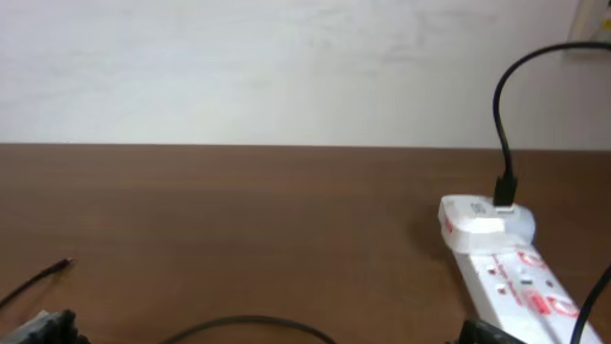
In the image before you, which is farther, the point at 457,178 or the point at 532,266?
the point at 457,178

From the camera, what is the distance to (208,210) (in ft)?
1.516

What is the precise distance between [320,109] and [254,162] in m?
0.130

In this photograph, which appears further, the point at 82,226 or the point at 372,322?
the point at 82,226

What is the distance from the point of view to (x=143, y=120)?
24.56 inches

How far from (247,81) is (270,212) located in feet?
0.755

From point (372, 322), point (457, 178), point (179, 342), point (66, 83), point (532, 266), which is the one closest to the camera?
point (179, 342)

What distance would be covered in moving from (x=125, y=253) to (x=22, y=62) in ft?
1.353

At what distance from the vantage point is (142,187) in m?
0.513

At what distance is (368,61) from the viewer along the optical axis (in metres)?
0.579

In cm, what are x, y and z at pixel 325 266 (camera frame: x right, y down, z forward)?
(1.9, 9.1, 37.8)

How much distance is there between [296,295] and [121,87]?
44.9 cm

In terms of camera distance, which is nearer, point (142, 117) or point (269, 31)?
point (269, 31)

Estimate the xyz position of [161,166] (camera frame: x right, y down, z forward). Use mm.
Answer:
(-211, -8, 567)

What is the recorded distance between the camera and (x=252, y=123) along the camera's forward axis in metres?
0.624

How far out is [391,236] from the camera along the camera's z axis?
425mm

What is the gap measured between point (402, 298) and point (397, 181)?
0.723 feet

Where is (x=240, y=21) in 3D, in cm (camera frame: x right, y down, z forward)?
(-9.2, -21.0, 55.6)

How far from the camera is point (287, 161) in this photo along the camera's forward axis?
0.589m

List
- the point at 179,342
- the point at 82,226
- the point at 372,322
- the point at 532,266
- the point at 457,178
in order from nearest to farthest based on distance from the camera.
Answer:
the point at 179,342, the point at 372,322, the point at 532,266, the point at 82,226, the point at 457,178

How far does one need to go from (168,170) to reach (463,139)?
0.447 m

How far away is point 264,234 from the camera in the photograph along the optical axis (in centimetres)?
42.1

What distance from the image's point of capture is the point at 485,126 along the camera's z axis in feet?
2.033
